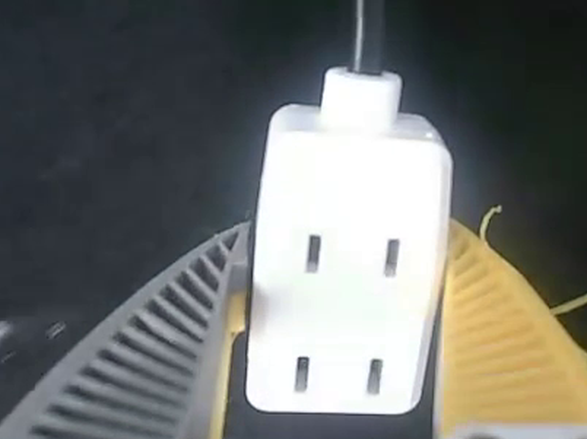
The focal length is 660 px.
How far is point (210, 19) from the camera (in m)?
0.13
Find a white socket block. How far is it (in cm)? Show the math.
Position in the image: (354, 197)
Edge pixels: (340, 412), (361, 76)
Apparent size = √((361 - 340)² + (412 - 76)²) = 337 px
True size ≈ 5.8 cm
Depth = focal length × true size / apparent size = 660 × 5.8 / 337 = 11.4 cm
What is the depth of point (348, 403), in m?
0.12
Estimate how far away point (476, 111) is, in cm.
13.8
